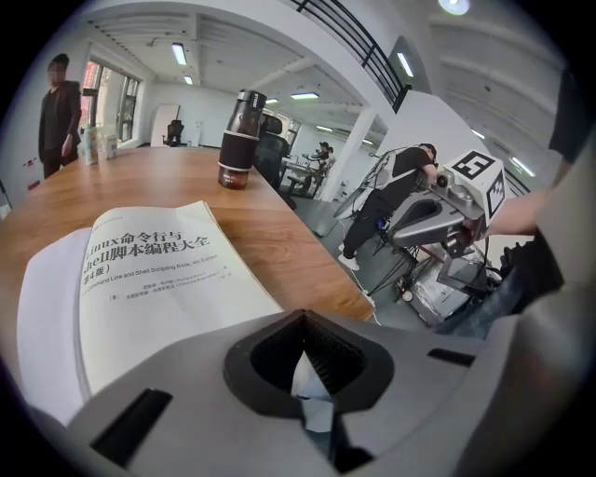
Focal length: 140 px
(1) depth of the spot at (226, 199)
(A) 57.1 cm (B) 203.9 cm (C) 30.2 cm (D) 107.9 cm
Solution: (C)
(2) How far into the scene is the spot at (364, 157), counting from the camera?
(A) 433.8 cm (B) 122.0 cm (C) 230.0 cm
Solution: (A)
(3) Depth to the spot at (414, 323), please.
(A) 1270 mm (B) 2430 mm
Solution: (A)
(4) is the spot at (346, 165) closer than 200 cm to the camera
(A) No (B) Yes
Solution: (A)
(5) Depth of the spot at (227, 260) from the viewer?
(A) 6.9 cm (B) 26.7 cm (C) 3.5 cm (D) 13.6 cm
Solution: (D)
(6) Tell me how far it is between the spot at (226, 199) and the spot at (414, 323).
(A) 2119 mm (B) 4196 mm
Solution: (A)
